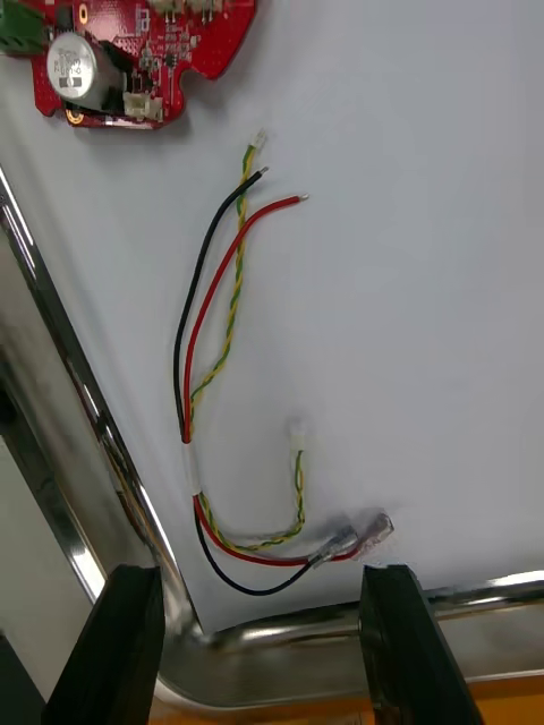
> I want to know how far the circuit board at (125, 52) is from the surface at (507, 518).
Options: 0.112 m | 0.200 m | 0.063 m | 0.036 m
0.200 m
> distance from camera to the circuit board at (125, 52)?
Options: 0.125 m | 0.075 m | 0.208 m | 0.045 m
0.125 m
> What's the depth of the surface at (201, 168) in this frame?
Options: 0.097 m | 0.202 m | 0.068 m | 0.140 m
0.140 m
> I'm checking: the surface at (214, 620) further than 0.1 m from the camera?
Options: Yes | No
Yes
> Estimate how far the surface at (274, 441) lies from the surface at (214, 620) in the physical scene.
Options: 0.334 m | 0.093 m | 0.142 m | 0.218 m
0.093 m
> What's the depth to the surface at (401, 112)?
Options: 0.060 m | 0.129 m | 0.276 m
0.129 m
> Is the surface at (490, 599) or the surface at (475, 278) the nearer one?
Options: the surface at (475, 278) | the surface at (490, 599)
the surface at (475, 278)
